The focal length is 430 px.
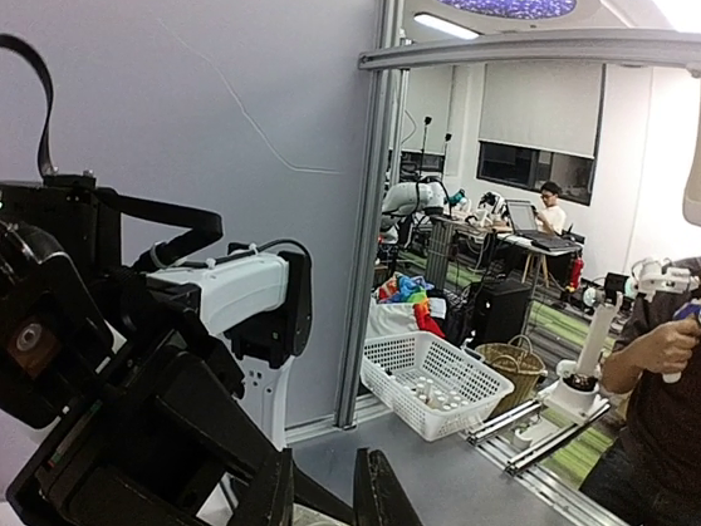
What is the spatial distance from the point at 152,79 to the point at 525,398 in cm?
220.3

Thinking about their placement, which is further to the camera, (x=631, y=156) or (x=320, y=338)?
(x=631, y=156)

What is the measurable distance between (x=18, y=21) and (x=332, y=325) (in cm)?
72.0

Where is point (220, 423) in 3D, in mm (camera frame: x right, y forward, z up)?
(-39, 120, -49)

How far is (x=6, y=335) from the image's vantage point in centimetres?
6.5

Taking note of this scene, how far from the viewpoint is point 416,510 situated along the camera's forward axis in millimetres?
670

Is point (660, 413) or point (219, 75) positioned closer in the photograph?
point (219, 75)

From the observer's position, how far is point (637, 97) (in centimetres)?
368.0

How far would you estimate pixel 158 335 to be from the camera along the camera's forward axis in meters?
0.146

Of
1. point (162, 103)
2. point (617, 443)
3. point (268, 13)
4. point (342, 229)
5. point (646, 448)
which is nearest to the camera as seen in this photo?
point (162, 103)

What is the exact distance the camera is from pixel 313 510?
10.4cm

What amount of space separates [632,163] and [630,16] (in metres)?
1.749

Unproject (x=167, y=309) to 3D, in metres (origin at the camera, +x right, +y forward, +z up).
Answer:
(-0.069, 0.151, -0.018)

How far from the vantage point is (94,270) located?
0.182 metres

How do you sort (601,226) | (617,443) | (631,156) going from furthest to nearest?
(601,226), (631,156), (617,443)

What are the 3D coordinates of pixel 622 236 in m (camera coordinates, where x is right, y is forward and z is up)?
(2.977, 4.036, 0.265)

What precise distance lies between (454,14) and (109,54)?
142.91 inches

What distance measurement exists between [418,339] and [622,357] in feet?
1.795

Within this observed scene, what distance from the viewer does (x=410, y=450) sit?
83.1cm

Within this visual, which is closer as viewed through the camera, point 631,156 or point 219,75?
point 219,75

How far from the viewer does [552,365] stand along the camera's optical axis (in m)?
2.781

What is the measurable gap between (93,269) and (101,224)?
0.078ft

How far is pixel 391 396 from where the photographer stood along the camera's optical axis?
92.4cm
